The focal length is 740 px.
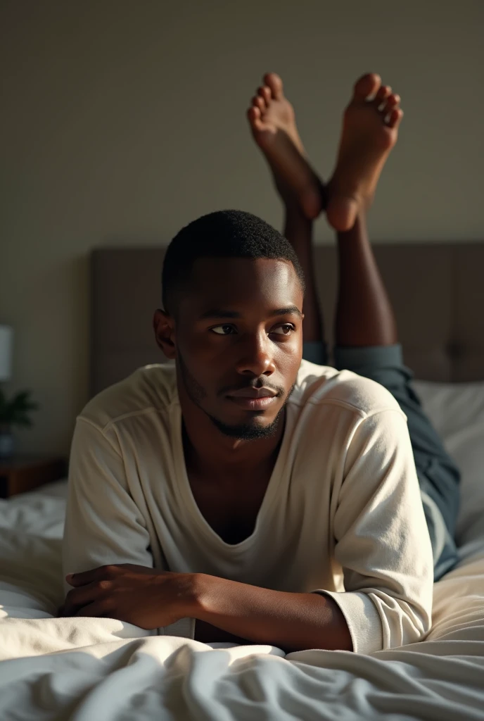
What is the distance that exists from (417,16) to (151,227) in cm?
126

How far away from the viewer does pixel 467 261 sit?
2594mm

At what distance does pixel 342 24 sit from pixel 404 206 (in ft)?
2.37

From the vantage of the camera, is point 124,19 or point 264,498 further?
point 124,19

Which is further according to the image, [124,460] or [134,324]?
[134,324]

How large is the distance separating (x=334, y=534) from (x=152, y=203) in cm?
204

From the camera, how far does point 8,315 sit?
304 centimetres

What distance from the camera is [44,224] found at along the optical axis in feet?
9.91

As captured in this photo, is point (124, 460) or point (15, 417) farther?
point (15, 417)

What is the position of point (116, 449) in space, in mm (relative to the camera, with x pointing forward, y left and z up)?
(1181, 200, -142)

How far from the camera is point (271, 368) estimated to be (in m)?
1.03

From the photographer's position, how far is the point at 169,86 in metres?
2.92

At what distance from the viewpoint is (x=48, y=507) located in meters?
1.84

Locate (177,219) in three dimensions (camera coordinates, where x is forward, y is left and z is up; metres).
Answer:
(2.91, 0.25, 0.55)

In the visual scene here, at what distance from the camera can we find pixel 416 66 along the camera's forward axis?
8.99 ft

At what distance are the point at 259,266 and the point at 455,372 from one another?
5.67 feet

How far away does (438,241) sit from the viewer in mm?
2676

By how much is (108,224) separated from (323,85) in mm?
988

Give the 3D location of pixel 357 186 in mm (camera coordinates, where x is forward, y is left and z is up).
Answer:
(1767, -274, 413)

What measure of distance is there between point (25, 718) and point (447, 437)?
1.53 metres

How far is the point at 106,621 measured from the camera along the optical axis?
96 cm
